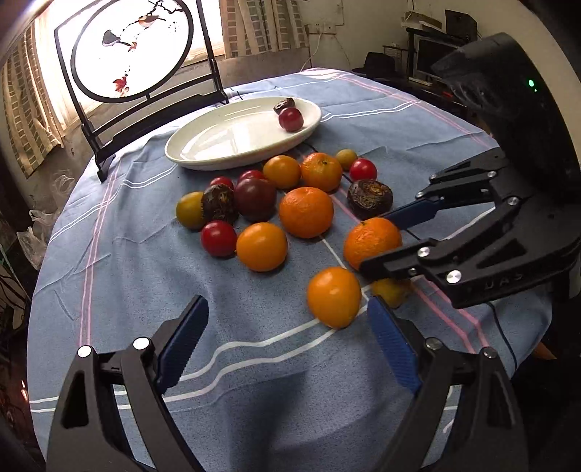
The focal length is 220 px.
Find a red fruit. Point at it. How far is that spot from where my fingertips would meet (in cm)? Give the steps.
Where the fingertips would meet: pixel (286, 296), depth ≈ 13.1 cm
Red fruit: pixel (218, 235), depth ≈ 17.7 cm
Ahead = object depth - fingertip depth = 17.7 - 13.1 = 4.6 cm
Right of the fingertips ≈ -5.6 cm
Down from the fingertips ≈ -3.8 cm
Straight-line distance = sqrt(ahead^2 + right^2 + down^2) = sqrt(4.6^2 + (-5.6)^2 + (-3.8)^2) = 8.2 cm
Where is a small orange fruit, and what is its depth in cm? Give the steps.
Location: (305, 210)
Opposite edges: (279, 212), (333, 212)
Size in the image = 333 - 279 = 54 px
Real size ≈ 4.4 cm
Depth = focal length * real size / size in the image = 220 * 4.4 / 54 = 17.9 cm
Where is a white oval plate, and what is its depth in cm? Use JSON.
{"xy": [239, 133], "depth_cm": 34.7}
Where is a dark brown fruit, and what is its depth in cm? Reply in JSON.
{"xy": [370, 197], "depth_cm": 18.6}
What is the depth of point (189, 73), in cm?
84.1
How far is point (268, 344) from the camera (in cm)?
13.6
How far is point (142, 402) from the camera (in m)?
0.040
